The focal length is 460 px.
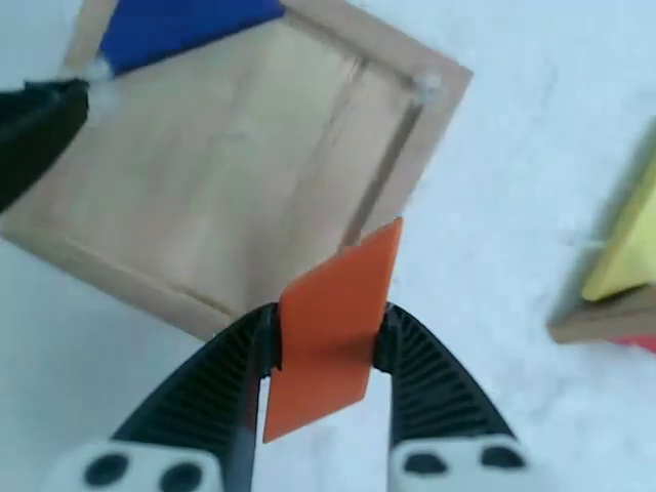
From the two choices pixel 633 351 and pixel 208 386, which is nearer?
pixel 208 386

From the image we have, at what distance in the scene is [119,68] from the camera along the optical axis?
0.17m

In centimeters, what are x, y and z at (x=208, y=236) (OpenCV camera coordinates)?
(-4.3, -0.1, 17.4)

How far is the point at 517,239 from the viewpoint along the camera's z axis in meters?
0.17

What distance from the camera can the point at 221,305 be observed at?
0.18m

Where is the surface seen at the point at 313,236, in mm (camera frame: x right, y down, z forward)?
(-3, -1, 171)

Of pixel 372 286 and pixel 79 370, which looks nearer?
pixel 372 286

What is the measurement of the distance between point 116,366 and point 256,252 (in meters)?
0.07

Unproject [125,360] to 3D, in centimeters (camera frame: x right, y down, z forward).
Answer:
(-7.7, 4.8, 18.4)

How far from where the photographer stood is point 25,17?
0.17 metres

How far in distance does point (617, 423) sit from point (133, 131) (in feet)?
0.70

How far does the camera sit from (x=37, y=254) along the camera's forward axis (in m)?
0.18

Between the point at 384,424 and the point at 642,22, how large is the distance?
0.17 m

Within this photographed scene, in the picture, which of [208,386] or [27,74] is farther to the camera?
[27,74]

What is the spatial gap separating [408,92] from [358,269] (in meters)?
0.08

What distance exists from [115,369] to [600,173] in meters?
0.20

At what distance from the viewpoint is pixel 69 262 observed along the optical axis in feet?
0.59

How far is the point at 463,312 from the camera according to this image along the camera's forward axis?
0.17 meters

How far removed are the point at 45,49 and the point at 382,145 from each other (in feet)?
0.42

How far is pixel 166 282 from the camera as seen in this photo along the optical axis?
0.583ft

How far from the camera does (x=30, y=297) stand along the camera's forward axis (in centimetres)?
18.2
